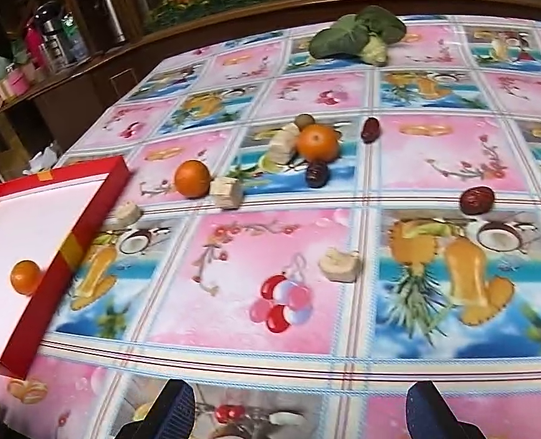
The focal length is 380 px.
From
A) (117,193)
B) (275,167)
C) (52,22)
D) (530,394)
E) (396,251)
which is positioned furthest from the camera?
(52,22)

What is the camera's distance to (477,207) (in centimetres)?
24.7

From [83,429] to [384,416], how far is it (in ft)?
0.60

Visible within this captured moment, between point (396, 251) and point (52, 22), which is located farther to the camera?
point (52, 22)

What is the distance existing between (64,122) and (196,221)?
1684 mm

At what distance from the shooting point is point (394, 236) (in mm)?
255

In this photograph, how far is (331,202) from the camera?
299 millimetres

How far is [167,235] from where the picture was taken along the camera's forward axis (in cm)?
32.0

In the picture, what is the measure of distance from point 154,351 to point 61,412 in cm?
8.4

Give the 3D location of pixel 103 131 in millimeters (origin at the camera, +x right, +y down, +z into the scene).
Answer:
(-266, -148, 564)

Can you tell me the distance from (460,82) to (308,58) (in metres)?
0.25

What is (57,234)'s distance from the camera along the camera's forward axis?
0.37 meters

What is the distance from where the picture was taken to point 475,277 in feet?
0.70

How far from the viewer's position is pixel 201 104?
1.767ft

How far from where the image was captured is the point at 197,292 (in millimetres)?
261

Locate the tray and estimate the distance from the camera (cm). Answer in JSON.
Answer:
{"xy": [83, 231], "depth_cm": 33.6}

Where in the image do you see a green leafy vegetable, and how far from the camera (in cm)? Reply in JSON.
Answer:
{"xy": [357, 32], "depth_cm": 50.0}

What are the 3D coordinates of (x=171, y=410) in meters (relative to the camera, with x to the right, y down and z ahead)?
(-0.027, 0.049, 0.089)

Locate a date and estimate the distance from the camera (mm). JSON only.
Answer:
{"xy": [477, 199], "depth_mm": 246}

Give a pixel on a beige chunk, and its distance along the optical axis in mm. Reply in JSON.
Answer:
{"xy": [339, 266], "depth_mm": 230}

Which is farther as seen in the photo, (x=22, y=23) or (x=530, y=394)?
(x=22, y=23)
